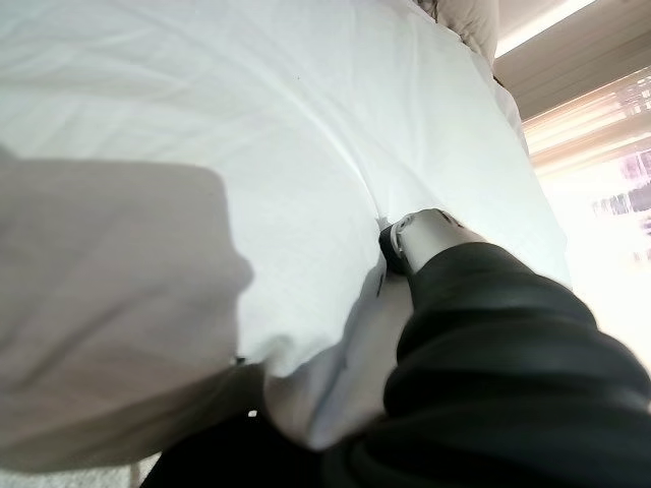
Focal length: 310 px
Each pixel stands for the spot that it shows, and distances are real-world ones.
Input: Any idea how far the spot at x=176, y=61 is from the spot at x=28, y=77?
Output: approx. 7.8 centimetres
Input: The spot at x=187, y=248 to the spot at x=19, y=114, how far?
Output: approx. 9.5 centimetres
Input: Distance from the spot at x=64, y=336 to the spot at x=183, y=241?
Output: approx. 6.3 centimetres
